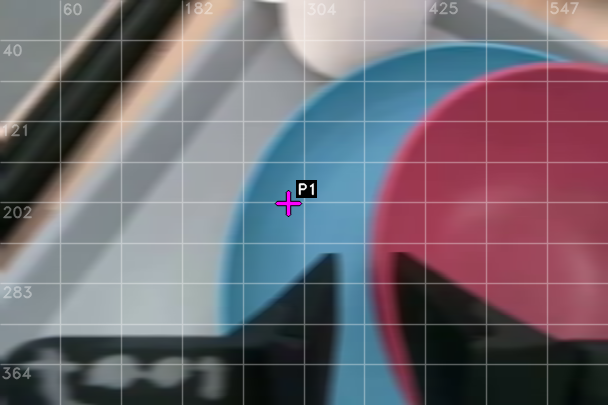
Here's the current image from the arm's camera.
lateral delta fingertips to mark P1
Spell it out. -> Three centimetres left.
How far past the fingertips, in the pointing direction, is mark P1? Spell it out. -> Eight centimetres.
